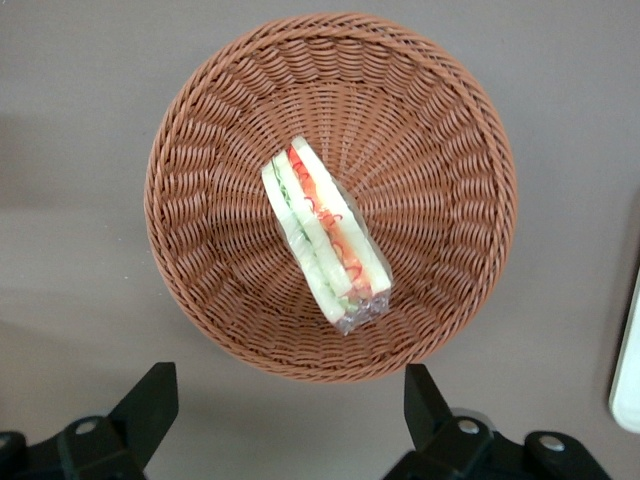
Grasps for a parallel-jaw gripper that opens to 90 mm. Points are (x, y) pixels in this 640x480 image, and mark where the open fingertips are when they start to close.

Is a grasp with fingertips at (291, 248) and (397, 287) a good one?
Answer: No

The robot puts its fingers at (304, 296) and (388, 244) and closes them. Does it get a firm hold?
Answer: Yes

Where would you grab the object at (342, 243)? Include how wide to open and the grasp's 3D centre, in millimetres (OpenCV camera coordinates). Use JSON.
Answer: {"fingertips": [[281, 283], [379, 201]], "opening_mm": 89, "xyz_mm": [4, -1, 267]}

